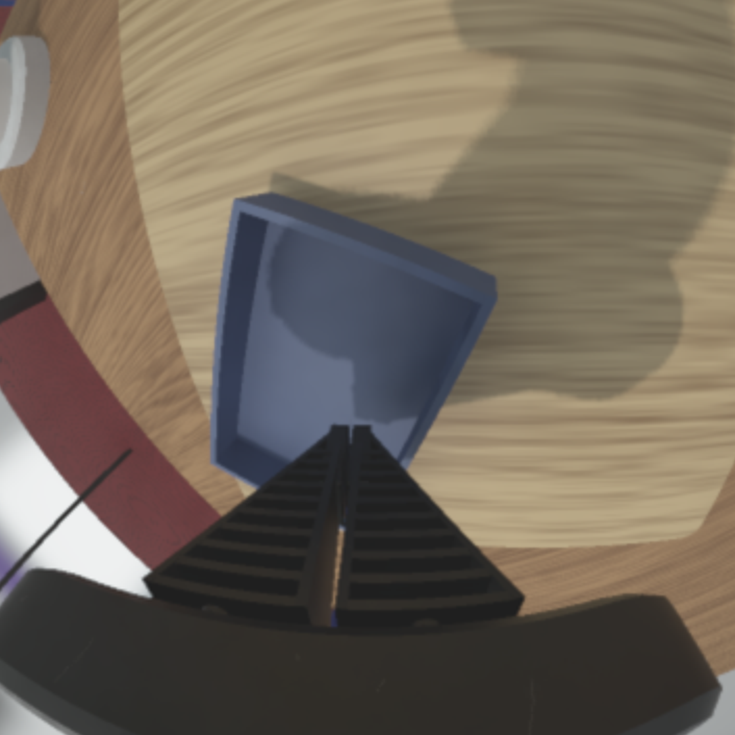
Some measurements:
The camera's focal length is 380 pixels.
Q: Would you need to slide right to line up with the spot at (94, 269)? Yes or no?
A: no
Q: how far ahead of the gripper tips is the spot at (161, 78) along its axis
A: 2 centimetres
Q: Is the tray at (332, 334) within a radius of 2 centimetres around the gripper fingertips? Yes or no?
A: no
Q: As seen by the hand camera, should the hand move up or down to line up on the spot at (161, 78)?
A: up
Q: What's the distance between the gripper's fingertips and the spot at (284, 284)?
A: 6 centimetres
Q: The spot at (94, 269) relative to the end effector axis, up/down, as seen from the wrist camera?
A: 7 centimetres up
Q: Teleop check — nudging the hand 10 centimetres forward, would it still be short of the spot at (94, 269)? Yes or no?
A: no
